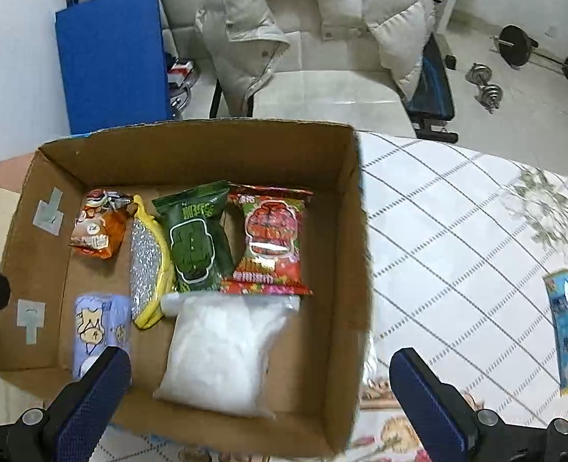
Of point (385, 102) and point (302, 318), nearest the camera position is point (302, 318).
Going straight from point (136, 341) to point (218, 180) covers 20 cm.
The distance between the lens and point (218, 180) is 34 cm.
